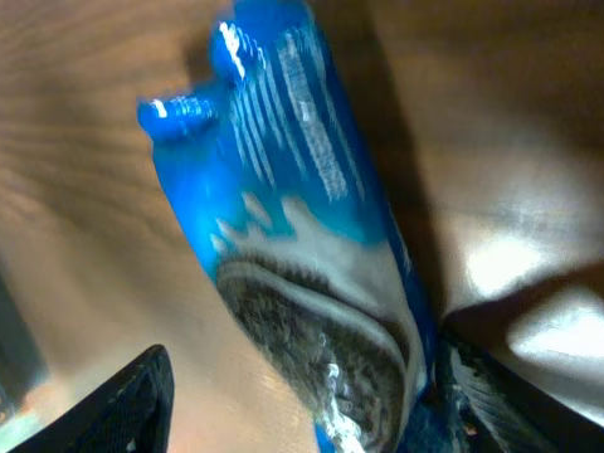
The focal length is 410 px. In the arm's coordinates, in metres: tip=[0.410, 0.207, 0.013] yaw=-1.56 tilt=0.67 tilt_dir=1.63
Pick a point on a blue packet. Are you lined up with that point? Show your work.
Blue packet: pixel (269, 181)
Where the gripper would land if it went straight down: (292, 374)
Gap right in the picture ≈ -0.004 m
Gap up in the picture ≈ 0.047 m
Picture right, in the arm's axes = (cos(yaw), sin(yaw)) = (cos(-1.56), sin(-1.56)) = (0.011, -1.000)
Picture up, in the arm's axes = (-sin(yaw), cos(yaw)) = (1.000, 0.011)
Move = gap right * picture right + gap up * picture up = -0.004 * (0.011, -1.000) + 0.047 * (1.000, 0.011) = (0.047, 0.005) m
Goal = tip + move = (0.410, 0.207) + (0.047, 0.005) = (0.457, 0.212) m
Distance to move = sqrt(0.047^2 + 0.005^2) = 0.047 m
Lined up (within 0.02 m)? 0.047 >= 0.02, so no
